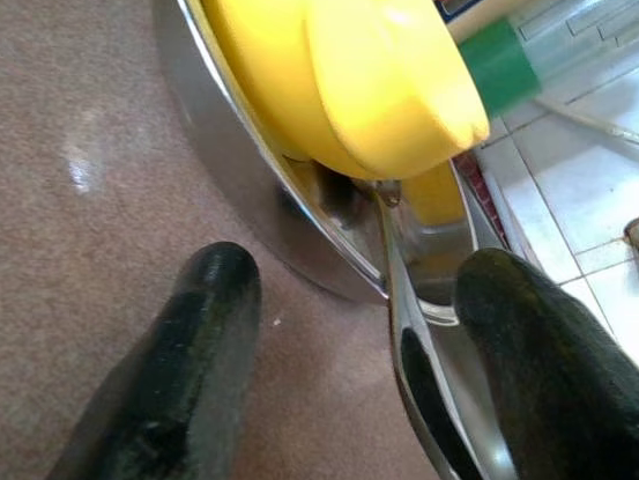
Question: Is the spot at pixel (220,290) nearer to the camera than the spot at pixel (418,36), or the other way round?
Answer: the spot at pixel (220,290)

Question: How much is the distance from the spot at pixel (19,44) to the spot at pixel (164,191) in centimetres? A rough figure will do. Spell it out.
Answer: four centimetres

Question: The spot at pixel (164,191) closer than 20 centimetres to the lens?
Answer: yes

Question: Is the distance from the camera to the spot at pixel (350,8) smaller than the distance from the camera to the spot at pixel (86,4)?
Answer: yes

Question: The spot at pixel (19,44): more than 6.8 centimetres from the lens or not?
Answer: yes

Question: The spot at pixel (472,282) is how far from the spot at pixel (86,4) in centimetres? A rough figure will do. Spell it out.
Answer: eleven centimetres

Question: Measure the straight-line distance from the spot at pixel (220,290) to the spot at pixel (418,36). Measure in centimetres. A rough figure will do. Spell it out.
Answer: fourteen centimetres

